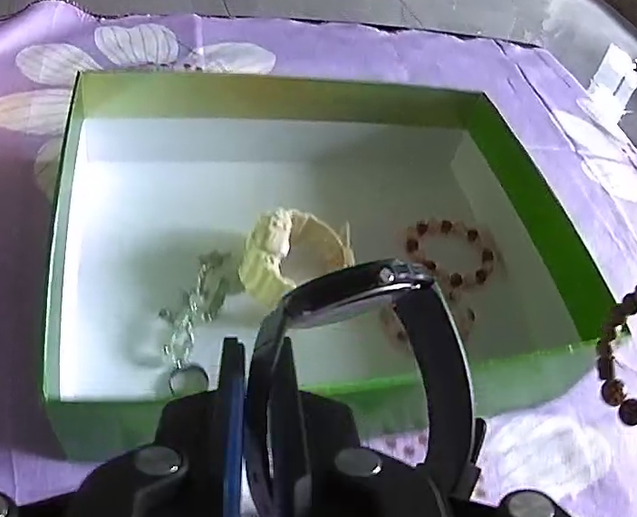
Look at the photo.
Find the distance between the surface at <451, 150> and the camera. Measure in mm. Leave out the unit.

412

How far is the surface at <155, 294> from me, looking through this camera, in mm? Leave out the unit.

295

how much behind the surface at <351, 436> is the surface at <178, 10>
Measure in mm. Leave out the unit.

1297

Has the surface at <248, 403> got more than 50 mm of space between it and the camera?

Yes.

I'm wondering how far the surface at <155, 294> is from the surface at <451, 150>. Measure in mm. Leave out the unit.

246

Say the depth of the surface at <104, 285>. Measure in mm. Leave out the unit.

290

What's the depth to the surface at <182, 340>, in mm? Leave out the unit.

280

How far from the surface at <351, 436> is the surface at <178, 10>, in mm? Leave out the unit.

1529

